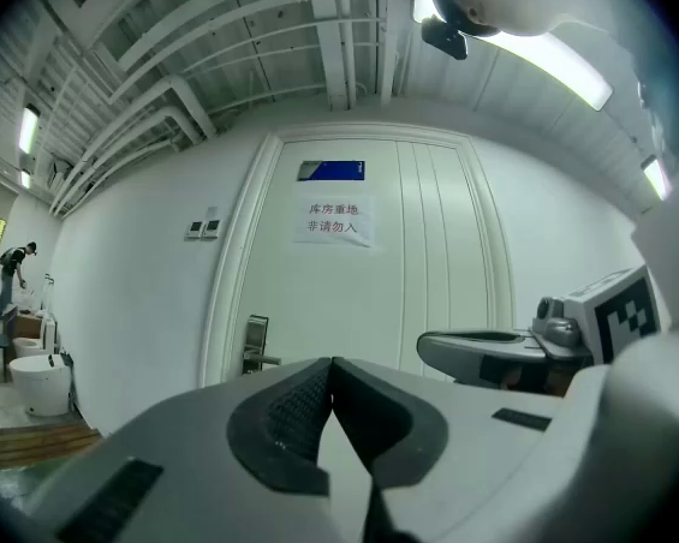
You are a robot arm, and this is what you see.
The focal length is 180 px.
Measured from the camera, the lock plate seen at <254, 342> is 54 cm away.
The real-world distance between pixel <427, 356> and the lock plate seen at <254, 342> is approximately 56 cm.
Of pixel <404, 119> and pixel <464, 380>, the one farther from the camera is pixel <404, 119>.
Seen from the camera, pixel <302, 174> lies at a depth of 73 cm.
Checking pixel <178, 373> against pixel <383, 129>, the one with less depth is pixel <178, 373>.
